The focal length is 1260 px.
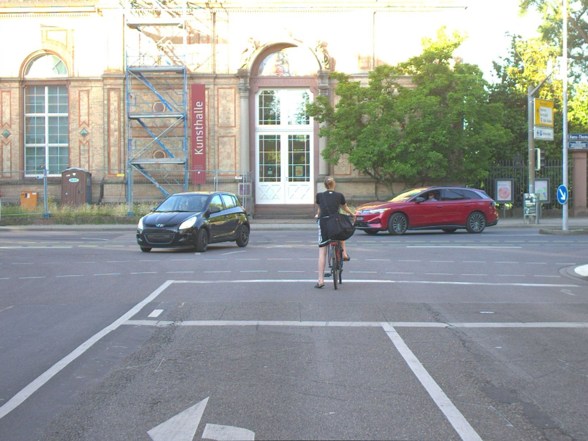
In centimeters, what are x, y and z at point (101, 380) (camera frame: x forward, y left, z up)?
(1022, 155, -129)

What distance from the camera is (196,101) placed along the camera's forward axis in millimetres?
56744

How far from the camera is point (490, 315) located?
1580 cm

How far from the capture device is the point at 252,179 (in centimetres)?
5636

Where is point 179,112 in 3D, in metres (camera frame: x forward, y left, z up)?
(54.77, 4.98, 4.65)

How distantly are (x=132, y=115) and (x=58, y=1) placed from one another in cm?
639

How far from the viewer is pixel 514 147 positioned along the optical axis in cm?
5994

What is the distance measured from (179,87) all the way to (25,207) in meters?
9.00

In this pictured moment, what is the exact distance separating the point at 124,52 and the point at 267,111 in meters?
6.97

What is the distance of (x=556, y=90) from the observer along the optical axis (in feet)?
193

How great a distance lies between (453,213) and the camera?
1587 inches

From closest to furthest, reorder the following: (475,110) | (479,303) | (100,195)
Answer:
(479,303) → (475,110) → (100,195)

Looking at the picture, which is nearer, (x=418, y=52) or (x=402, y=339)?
(x=402, y=339)

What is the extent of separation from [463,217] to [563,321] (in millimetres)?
25565

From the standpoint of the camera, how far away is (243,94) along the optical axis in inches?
2239

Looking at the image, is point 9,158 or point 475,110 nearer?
point 475,110

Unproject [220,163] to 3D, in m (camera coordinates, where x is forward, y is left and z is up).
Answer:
(56.91, 3.32, 2.57)

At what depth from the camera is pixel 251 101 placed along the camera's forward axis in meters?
56.7

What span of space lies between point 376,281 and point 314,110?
36596 millimetres

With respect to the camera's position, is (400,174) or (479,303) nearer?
(479,303)

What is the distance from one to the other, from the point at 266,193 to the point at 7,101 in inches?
499

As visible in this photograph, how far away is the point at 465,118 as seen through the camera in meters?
52.2

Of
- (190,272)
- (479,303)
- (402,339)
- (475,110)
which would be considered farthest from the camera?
(475,110)
